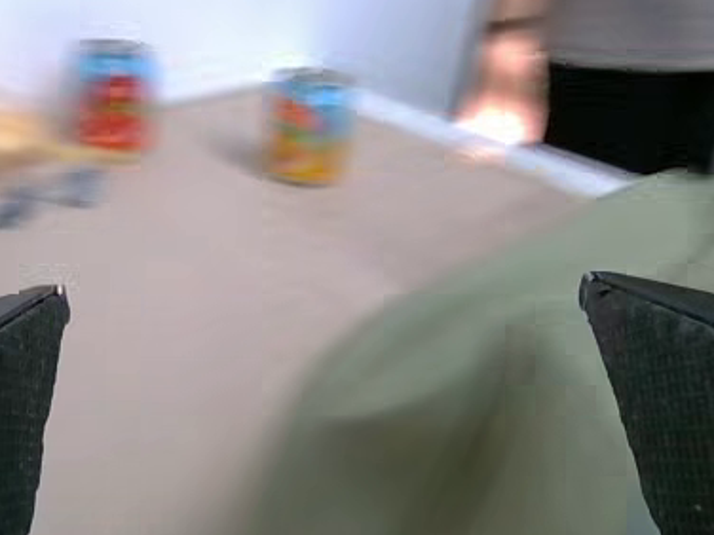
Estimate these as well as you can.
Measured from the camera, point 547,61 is 120.5 cm away.
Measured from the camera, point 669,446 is 8.9 cm away.
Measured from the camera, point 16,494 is 7.8 cm away.
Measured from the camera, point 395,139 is 78.2 cm away.
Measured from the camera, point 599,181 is 79.1 cm away.
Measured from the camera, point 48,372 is 9.9 cm away.
